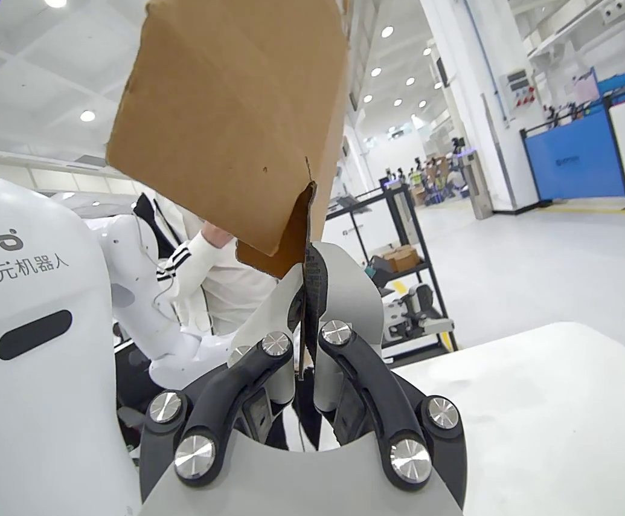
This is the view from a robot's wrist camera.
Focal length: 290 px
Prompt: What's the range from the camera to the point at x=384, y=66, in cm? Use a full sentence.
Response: The z-distance from the camera to the point at x=384, y=66 is 510.3 cm.

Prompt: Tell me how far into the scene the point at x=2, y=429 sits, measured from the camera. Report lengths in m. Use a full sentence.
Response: In this image, the depth of the point at x=2, y=429 is roughly 0.208 m.

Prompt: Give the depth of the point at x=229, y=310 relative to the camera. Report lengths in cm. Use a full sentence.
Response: From where the picture was taken, the point at x=229, y=310 is about 87.1 cm away.

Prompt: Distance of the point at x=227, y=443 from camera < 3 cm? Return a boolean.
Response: false

